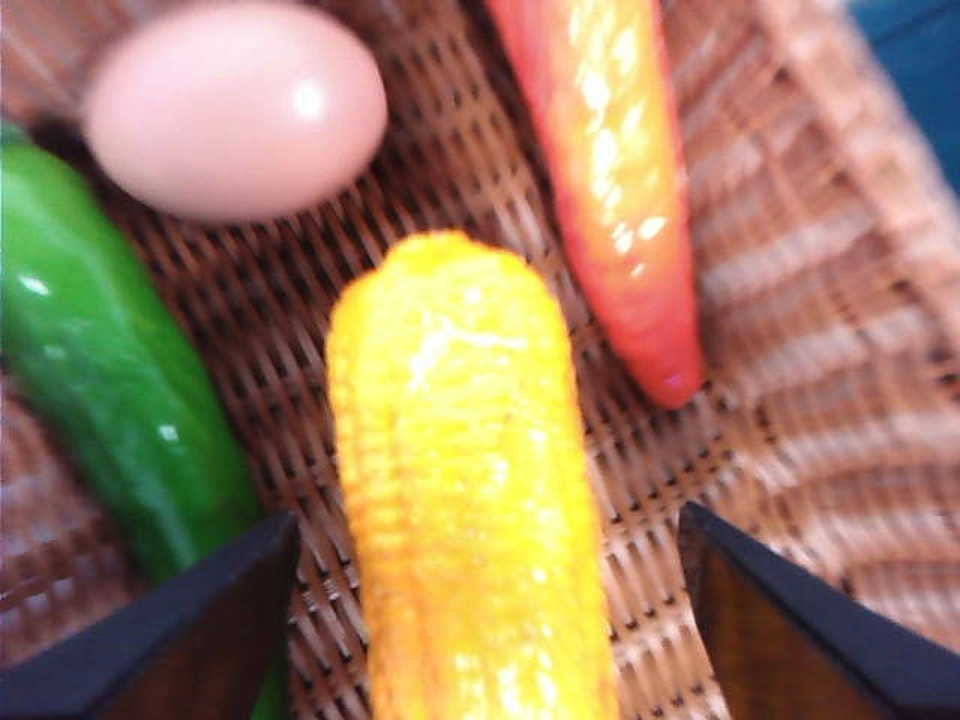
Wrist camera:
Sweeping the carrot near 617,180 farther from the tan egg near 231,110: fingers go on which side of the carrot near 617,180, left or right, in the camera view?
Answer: left
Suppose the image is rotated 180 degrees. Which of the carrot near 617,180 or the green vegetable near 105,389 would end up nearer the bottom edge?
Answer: the carrot
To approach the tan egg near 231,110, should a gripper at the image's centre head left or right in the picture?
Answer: left
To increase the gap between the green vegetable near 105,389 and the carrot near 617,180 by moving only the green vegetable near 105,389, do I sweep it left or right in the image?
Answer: left
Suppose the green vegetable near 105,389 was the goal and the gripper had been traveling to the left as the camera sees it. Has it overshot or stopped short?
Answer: stopped short
